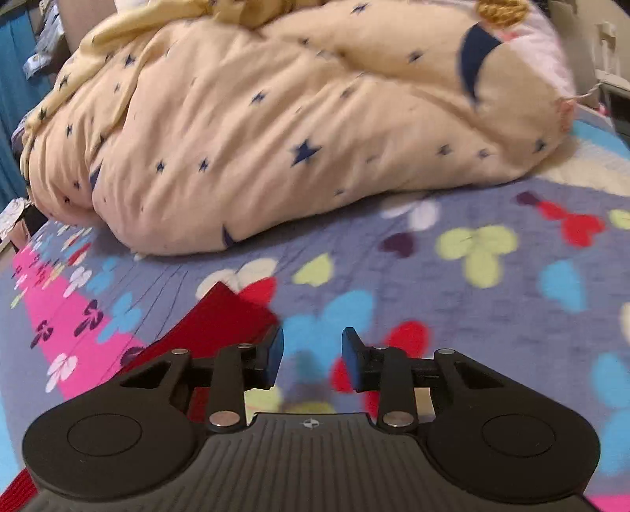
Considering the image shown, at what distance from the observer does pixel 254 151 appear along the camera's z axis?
0.23 metres

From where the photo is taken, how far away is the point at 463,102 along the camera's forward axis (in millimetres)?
226

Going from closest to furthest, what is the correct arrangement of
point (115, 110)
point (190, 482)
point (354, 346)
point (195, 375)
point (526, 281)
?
point (190, 482) → point (195, 375) → point (354, 346) → point (526, 281) → point (115, 110)

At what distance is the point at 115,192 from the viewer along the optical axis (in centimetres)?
25.4

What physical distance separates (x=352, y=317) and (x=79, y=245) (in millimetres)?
598

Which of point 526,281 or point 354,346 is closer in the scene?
point 354,346

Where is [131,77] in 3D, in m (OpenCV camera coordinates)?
(-0.195, -0.202, 0.228)

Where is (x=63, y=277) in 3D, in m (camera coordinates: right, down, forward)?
(-0.457, 0.025, 0.402)

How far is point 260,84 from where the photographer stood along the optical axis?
227mm

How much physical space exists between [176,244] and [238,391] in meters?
0.27

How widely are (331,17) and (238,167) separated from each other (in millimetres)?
207

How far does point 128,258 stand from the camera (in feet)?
1.21

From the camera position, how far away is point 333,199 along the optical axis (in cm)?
27.0

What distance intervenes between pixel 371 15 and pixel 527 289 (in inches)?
11.74

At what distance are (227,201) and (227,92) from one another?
10.0cm

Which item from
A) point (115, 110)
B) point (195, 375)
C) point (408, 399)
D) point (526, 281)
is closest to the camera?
point (408, 399)

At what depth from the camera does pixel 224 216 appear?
26.3 centimetres

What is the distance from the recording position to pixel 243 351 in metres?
0.10

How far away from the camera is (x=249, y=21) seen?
0.26 meters

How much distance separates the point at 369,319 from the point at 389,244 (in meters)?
0.07

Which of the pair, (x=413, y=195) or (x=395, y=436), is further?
(x=413, y=195)

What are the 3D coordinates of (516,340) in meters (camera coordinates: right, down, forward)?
(0.125, 0.047, 0.145)

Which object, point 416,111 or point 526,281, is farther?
point 416,111
